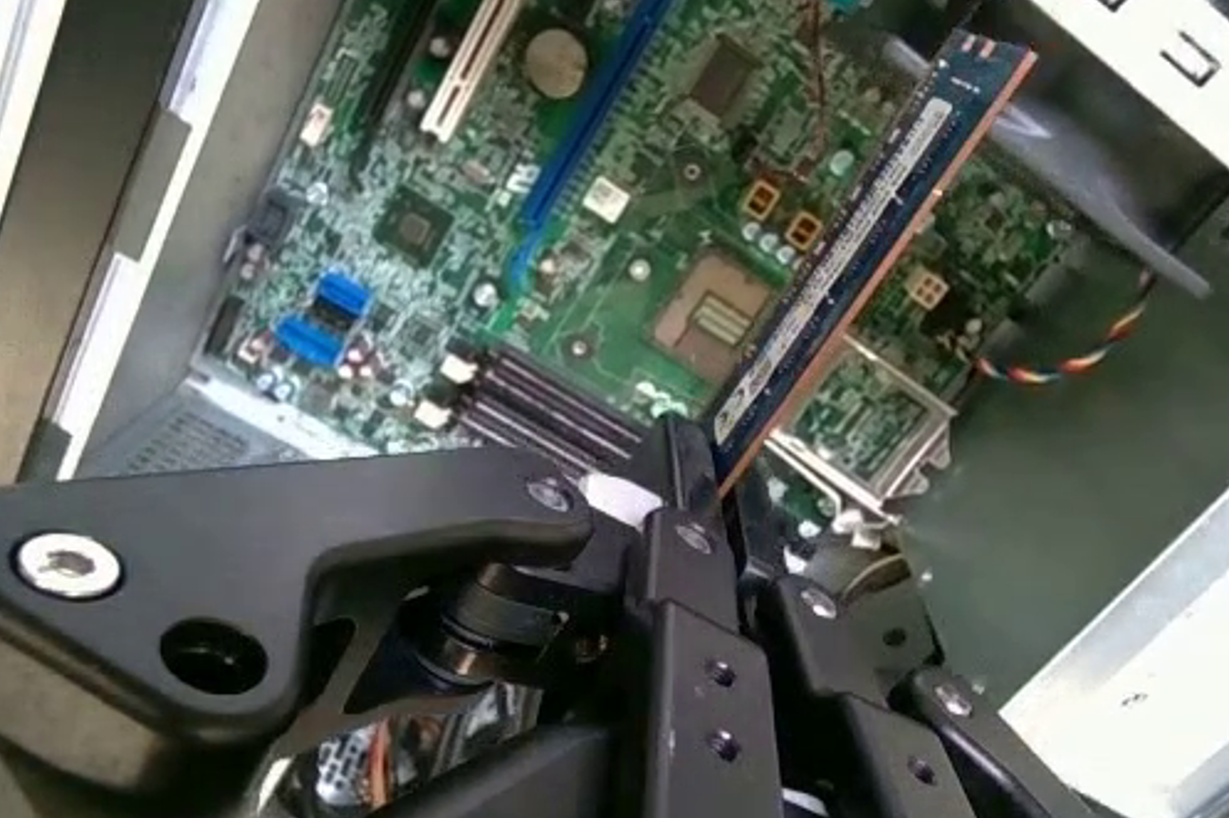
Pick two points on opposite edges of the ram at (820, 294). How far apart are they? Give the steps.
Actual span ≈ 6.5 cm
Opposite edges: (712, 449), (997, 42)
Apparent span = √((997 - 712)² + (449 - 42)²) = 497 px
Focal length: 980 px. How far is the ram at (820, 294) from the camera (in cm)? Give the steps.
Depth = focal length × actual span / apparent span = 980 × 6.5 / 497 = 12.8 cm
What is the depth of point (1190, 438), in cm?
25.3
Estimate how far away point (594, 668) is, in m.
0.107
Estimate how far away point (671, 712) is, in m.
0.083
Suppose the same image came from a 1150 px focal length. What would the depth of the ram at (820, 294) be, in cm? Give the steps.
Depth = focal length × actual span / apparent span = 1150 × 6.5 / 497 = 15.0 cm
